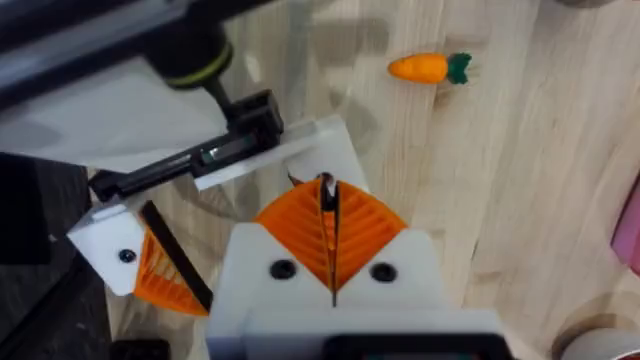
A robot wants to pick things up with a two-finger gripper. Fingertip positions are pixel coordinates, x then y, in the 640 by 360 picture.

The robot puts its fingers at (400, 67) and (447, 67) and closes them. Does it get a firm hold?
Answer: No

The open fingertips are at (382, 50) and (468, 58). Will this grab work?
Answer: No

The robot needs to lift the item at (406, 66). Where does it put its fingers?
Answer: [[421, 92], [427, 41]]

